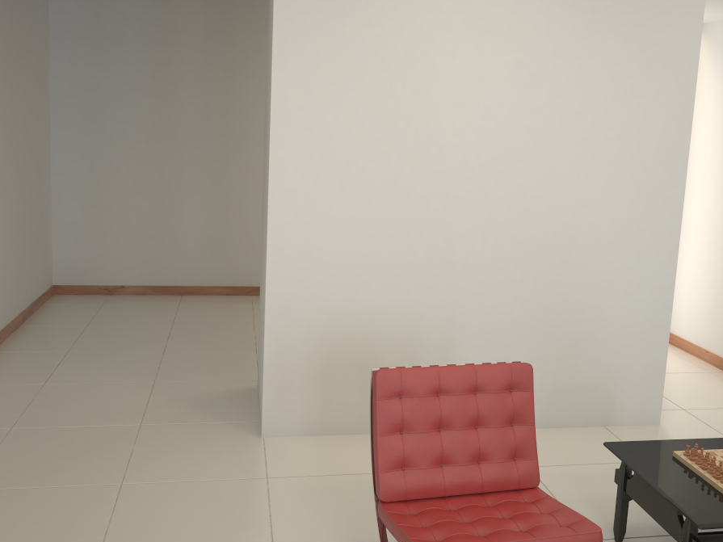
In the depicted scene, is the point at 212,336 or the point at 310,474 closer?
the point at 310,474

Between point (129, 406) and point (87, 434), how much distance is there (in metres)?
0.42

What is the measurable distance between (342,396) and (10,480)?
5.66ft

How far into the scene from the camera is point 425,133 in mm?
3934

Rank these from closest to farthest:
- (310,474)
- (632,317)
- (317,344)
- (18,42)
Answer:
(310,474), (317,344), (632,317), (18,42)

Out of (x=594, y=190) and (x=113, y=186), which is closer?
(x=594, y=190)

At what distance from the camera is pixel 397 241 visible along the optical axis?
403 centimetres

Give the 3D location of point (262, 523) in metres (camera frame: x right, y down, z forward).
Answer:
(-0.44, 1.12, 3.26)

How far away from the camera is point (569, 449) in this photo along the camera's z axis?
4151 mm

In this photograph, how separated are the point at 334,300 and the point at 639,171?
195 centimetres

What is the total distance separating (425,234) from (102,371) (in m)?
2.56

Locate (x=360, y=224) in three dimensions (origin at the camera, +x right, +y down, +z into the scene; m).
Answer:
(0.00, -0.26, 3.98)

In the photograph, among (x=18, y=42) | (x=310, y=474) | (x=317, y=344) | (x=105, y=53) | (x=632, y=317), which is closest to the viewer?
(x=310, y=474)

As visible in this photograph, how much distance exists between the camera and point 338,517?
132 inches

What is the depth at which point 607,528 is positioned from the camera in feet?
11.0

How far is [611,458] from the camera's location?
4.06 m

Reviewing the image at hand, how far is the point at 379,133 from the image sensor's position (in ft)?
12.8

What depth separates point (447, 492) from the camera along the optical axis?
2886 mm

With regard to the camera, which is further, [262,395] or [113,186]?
[113,186]

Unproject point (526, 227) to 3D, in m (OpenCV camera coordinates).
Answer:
(0.96, -0.25, 4.15)

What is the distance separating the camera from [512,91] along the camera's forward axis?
397cm

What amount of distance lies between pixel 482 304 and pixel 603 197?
3.14 feet

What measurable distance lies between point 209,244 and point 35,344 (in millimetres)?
2128
